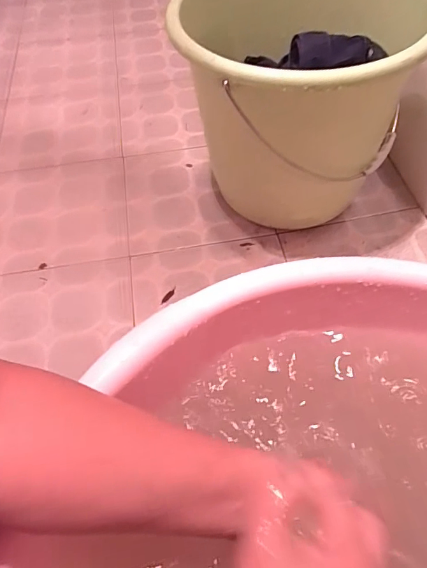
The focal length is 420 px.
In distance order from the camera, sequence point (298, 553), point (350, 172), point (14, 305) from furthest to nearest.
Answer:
point (14, 305) > point (350, 172) > point (298, 553)

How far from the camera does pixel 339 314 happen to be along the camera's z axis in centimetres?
42.7

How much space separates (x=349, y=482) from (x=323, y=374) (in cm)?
9.7

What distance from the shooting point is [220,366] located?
0.433 m

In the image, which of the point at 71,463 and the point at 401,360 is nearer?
the point at 71,463

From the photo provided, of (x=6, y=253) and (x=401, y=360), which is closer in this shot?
(x=401, y=360)

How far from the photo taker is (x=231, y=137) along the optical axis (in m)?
0.541

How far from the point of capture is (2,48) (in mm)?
1059

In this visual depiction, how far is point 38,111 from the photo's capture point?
889 millimetres

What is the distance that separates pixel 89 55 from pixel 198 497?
41.98 inches

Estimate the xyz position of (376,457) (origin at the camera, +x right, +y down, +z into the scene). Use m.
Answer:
(0.142, 0.151, 0.376)

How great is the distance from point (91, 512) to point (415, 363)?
0.316 metres

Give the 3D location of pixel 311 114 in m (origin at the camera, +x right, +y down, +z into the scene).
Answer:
(0.108, -0.186, 0.456)

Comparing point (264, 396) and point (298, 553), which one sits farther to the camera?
point (264, 396)

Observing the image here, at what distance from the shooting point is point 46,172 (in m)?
0.797

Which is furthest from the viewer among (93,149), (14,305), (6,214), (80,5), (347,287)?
(80,5)

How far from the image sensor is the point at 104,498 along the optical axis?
0.267 metres

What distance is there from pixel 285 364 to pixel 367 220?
374 mm

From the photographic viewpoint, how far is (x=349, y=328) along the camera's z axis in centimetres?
43.2

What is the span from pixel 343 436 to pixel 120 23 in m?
1.154

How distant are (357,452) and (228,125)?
0.389 meters

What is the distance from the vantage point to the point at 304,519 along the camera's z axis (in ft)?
0.903

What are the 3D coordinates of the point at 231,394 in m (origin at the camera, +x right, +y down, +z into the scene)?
(0.017, 0.107, 0.417)
